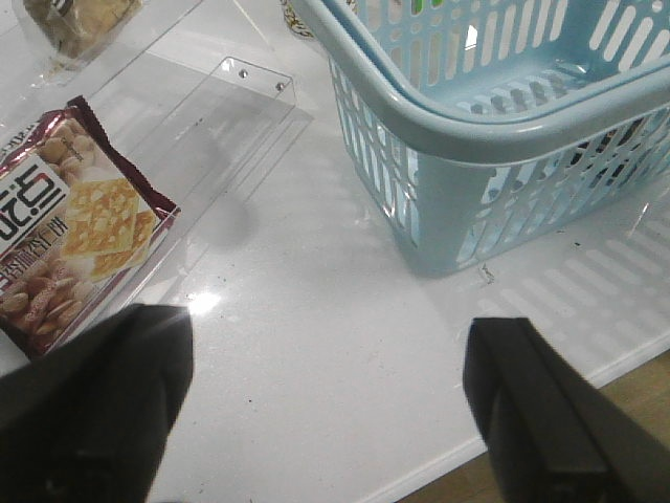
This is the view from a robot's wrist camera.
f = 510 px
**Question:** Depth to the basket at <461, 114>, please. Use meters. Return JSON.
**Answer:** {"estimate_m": 0.23}

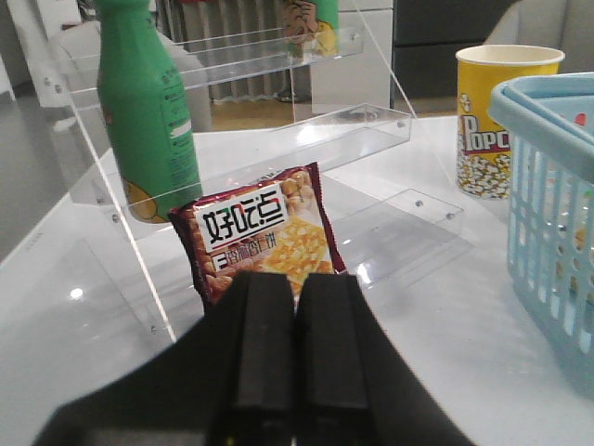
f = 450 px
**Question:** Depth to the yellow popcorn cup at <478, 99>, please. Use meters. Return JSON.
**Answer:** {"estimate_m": 0.55}

